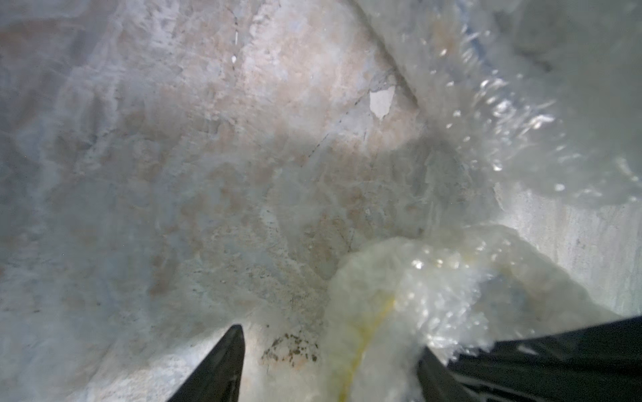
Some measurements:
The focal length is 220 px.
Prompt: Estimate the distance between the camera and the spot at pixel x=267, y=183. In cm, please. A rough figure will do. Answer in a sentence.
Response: The camera sees the spot at pixel x=267, y=183 at a depth of 11cm.

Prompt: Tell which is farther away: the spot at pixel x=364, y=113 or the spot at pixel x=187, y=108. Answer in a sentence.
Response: In terms of distance to the camera, between the spot at pixel x=364, y=113 and the spot at pixel x=187, y=108 the larger belongs to the spot at pixel x=364, y=113.

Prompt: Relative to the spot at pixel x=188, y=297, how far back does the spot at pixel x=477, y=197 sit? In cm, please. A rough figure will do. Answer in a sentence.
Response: The spot at pixel x=477, y=197 is more remote from the camera than the spot at pixel x=188, y=297 by 6cm.

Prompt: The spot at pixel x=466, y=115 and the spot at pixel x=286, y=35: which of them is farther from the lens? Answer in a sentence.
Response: As for the spot at pixel x=466, y=115 and the spot at pixel x=286, y=35, the farther away is the spot at pixel x=286, y=35.

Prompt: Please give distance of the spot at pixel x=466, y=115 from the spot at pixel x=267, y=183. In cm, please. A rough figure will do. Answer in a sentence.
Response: The actual distance between the spot at pixel x=466, y=115 and the spot at pixel x=267, y=183 is close to 9cm.

